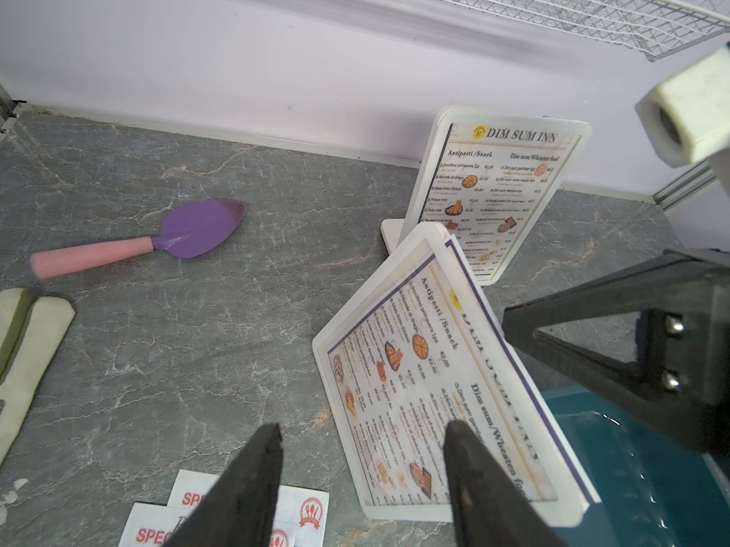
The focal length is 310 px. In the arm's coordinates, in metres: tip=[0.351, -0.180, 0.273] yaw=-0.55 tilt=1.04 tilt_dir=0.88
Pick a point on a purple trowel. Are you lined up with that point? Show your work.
Purple trowel: pixel (202, 223)
Going straight down, the gripper lands at: (295, 462)
Error right in the image: about -0.141 m
Error up in the image: about 0.244 m
Image right, in the arm's axes = (cos(yaw), sin(yaw)) = (cos(-0.55), sin(-0.55)) = (0.853, -0.523)
Image up, in the arm's axes = (-sin(yaw), cos(yaw)) = (0.523, 0.853)
Move = error right * image right + error up * image up = -0.141 * (0.853, -0.523) + 0.244 * (0.523, 0.853) = (0.007, 0.282) m
Goal = tip + move = (0.351, -0.180) + (0.007, 0.282) = (0.358, 0.102) m
Distance to move = sqrt(0.007^2 + 0.282^2) = 0.282 m
Lined up (within 0.02 m)? 0.282 >= 0.02, so no
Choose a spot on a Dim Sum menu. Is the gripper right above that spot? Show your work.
Dim Sum menu: pixel (410, 379)
Going straight down, the gripper lands at: (295, 462)
Error right in the image: about 0.070 m
Error up in the image: about 0.047 m
Image right, in the arm's axes = (cos(yaw), sin(yaw)) = (cos(-0.55), sin(-0.55)) = (0.853, -0.523)
Image up, in the arm's axes = (-sin(yaw), cos(yaw)) = (0.523, 0.853)
Move = error right * image right + error up * image up = 0.070 * (0.853, -0.523) + 0.047 * (0.523, 0.853) = (0.084, 0.003) m
Goal = tip + move = (0.351, -0.180) + (0.084, 0.003) = (0.435, -0.177) m
Distance to move = sqrt(0.084^2 + 0.003^2) = 0.084 m
Lined up (within 0.02 m)? 0.084 >= 0.02, so no
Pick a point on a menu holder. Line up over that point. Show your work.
Menu holder: pixel (494, 163)
Going straight down, the gripper lands at: (295, 462)
Error right in the image: about 0.161 m
Error up in the image: about 0.238 m
Image right, in the arm's axes = (cos(yaw), sin(yaw)) = (cos(-0.55), sin(-0.55)) = (0.853, -0.523)
Image up, in the arm's axes = (-sin(yaw), cos(yaw)) = (0.523, 0.853)
Move = error right * image right + error up * image up = 0.161 * (0.853, -0.523) + 0.238 * (0.523, 0.853) = (0.262, 0.119) m
Goal = tip + move = (0.351, -0.180) + (0.262, 0.119) = (0.613, -0.061) m
Distance to move = sqrt(0.262^2 + 0.119^2) = 0.288 m
Lined up already (within 0.02 m)? 0.288 >= 0.02, so no
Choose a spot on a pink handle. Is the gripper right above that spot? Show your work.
Pink handle: pixel (56, 262)
Going straight down, the gripper lands at: (295, 462)
Error right in the image: about -0.258 m
Error up in the image: about 0.163 m
Image right, in the arm's axes = (cos(yaw), sin(yaw)) = (cos(-0.55), sin(-0.55)) = (0.853, -0.523)
Image up, in the arm's axes = (-sin(yaw), cos(yaw)) = (0.523, 0.853)
Move = error right * image right + error up * image up = -0.258 * (0.853, -0.523) + 0.163 * (0.523, 0.853) = (-0.135, 0.274) m
Goal = tip + move = (0.351, -0.180) + (-0.135, 0.274) = (0.216, 0.094) m
Distance to move = sqrt((-0.135)^2 + 0.274^2) = 0.305 m
Lined up (within 0.02 m)? 0.305 >= 0.02, so no
